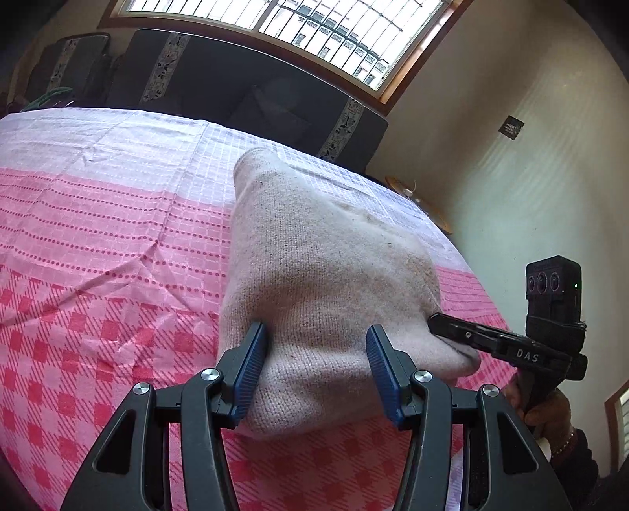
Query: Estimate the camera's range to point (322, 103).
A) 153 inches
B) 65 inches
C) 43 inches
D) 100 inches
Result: C
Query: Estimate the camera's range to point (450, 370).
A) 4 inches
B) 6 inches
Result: B
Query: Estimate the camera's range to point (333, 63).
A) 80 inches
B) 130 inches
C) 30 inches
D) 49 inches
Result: D
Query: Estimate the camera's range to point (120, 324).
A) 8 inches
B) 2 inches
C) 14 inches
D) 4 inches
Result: D
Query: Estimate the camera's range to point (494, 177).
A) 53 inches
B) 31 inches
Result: A
